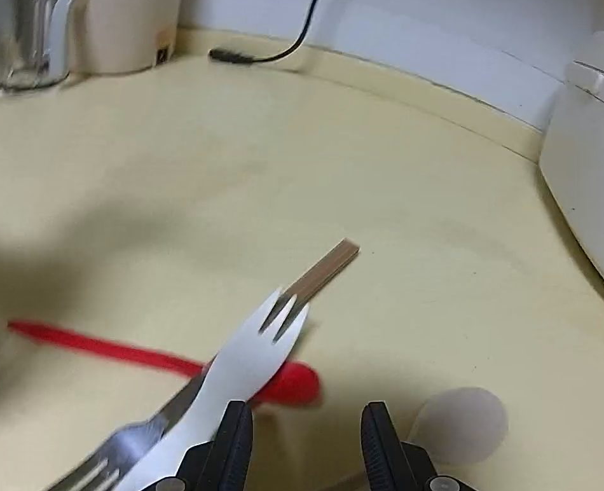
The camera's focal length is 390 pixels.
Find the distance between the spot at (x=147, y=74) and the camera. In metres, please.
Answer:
~0.445 metres.
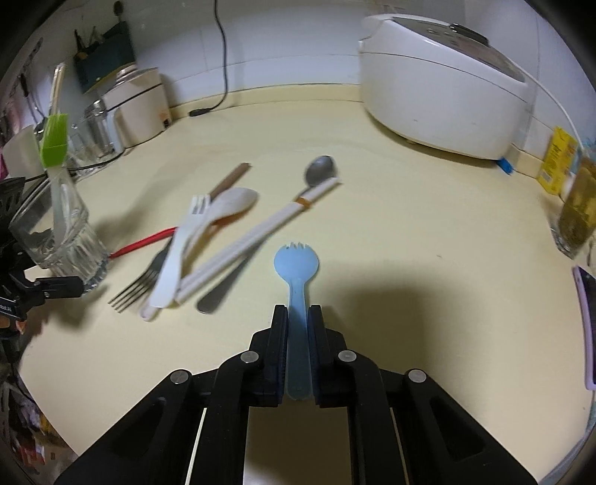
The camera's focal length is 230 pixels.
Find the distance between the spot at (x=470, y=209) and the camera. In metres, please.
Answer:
~0.184 metres.
